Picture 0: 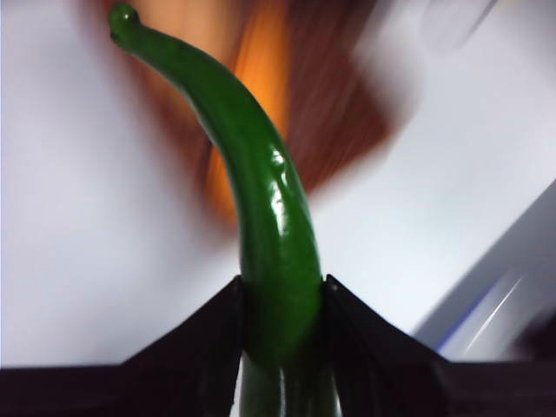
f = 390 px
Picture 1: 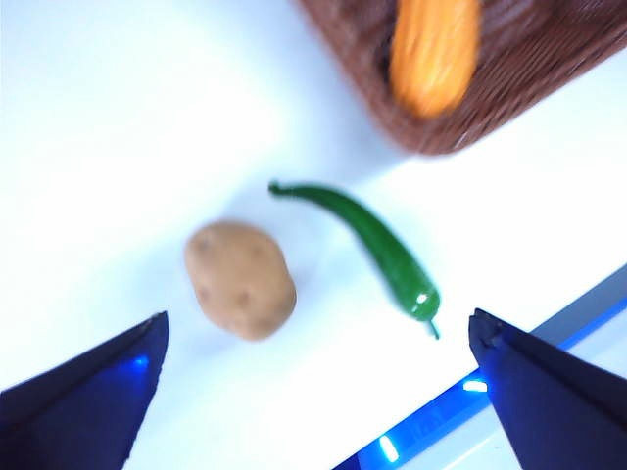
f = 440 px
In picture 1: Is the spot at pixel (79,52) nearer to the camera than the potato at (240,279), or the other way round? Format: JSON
{"estimate": "potato at (240,279)"}

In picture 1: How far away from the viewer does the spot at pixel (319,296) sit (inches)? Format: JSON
{"estimate_in": 14}

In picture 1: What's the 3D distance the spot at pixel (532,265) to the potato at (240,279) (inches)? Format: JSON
{"estimate_in": 9}

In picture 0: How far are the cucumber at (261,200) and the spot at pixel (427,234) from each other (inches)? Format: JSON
{"estimate_in": 16}

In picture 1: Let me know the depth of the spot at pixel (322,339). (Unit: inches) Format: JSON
{"estimate_in": 14}

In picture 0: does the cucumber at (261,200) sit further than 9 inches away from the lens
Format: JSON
{"estimate": false}

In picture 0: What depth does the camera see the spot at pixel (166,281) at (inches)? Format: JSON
{"estimate_in": 15}

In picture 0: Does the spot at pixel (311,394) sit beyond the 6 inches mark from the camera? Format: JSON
{"estimate": false}

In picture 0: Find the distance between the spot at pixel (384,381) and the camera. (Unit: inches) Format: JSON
{"estimate_in": 3}

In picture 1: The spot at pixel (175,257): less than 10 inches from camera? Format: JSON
{"estimate": false}

